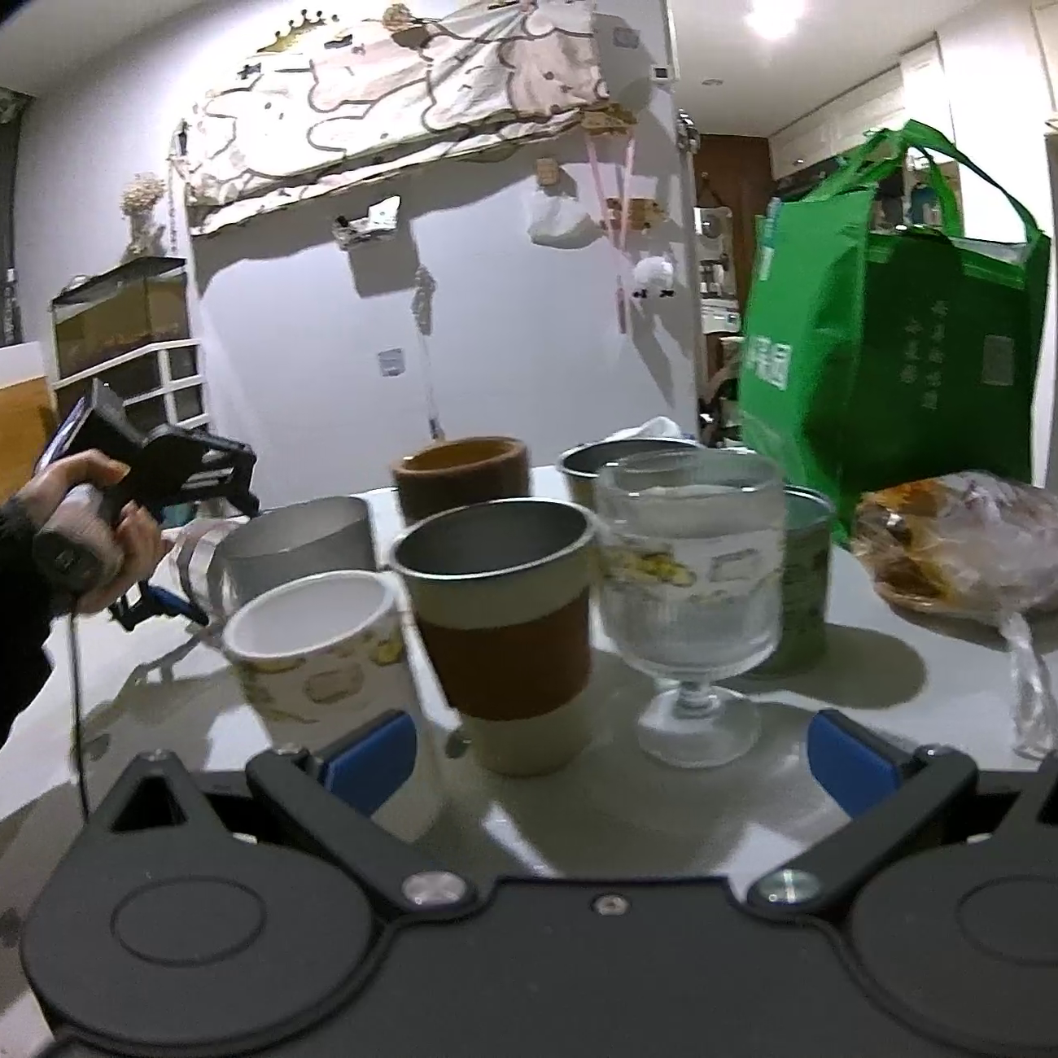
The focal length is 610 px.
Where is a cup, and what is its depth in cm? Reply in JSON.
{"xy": [497, 578], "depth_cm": 19.9}
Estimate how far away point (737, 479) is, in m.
0.241
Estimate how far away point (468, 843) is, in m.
0.213
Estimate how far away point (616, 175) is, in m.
1.064
